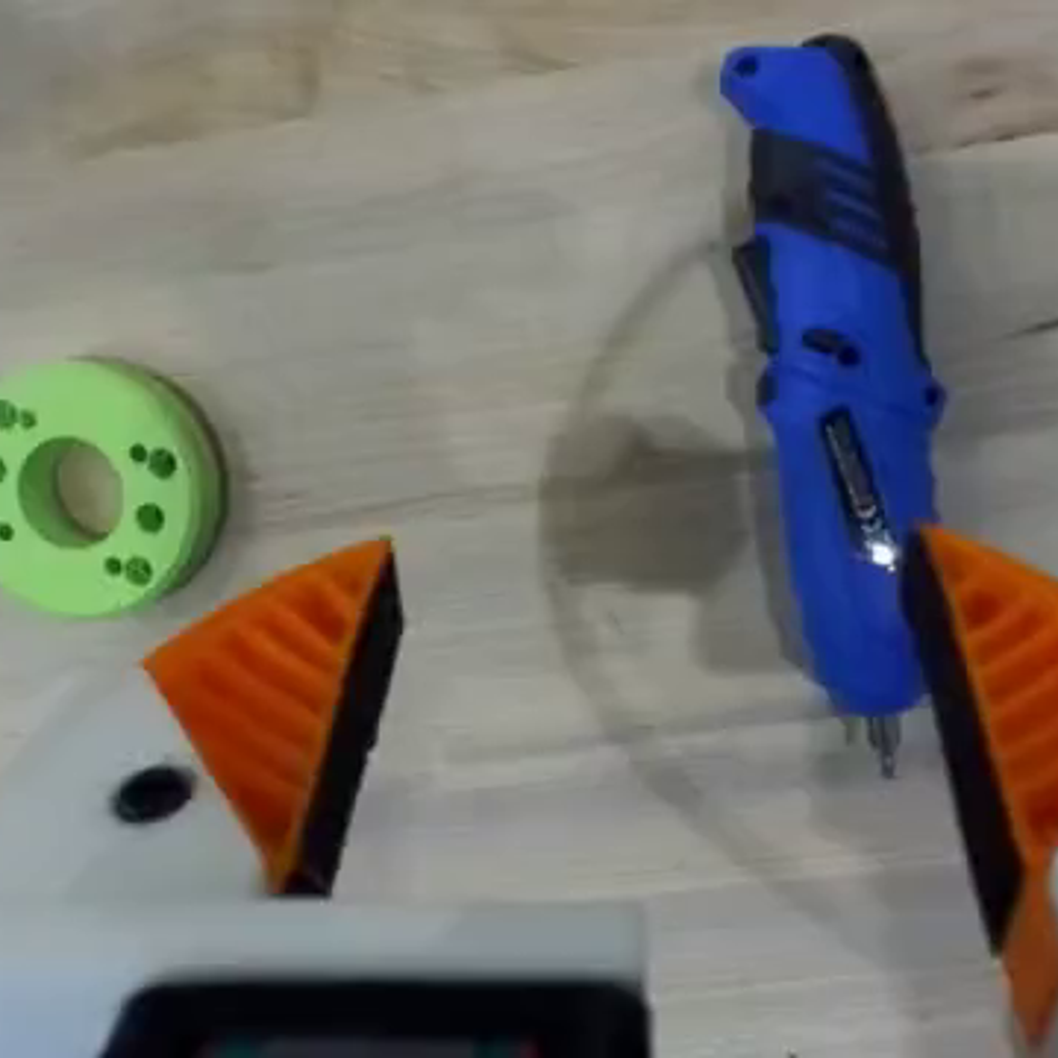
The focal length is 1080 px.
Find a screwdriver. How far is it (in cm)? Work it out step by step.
Position in the image: (836, 280)
Endpoints: (766, 418), (943, 392)
Span in pixels = √((943 − 766)² + (418 − 392)²) = 179 px
Actual span ≈ 5.5 cm
Depth = focal length × actual span / span in pixels = 1080 × 5.5 / 179 = 33.2 cm
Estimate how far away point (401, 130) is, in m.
0.358
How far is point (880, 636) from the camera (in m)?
0.324
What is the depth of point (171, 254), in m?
0.371
